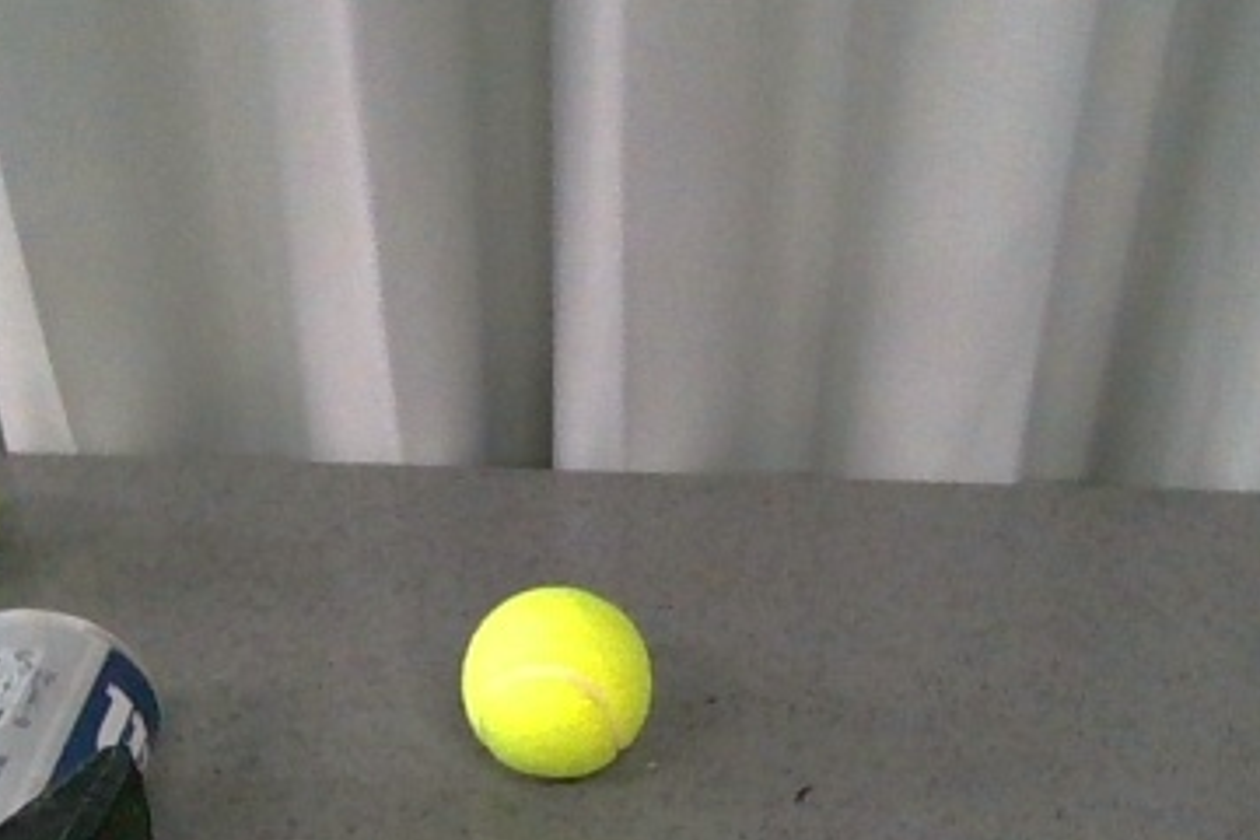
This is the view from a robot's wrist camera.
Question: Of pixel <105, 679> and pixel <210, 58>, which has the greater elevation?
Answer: pixel <210, 58>

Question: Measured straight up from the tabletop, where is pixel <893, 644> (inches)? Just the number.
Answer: 0.0

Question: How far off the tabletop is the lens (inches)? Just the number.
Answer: 13.6

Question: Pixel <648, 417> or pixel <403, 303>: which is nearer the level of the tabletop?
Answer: pixel <648, 417>

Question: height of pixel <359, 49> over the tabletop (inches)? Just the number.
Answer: 8.4

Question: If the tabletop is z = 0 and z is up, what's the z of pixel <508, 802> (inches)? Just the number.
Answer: 0.0

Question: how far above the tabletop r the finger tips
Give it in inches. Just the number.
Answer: 10.9

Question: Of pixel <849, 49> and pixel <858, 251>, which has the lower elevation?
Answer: pixel <858, 251>

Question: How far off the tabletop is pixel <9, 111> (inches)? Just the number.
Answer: 7.2

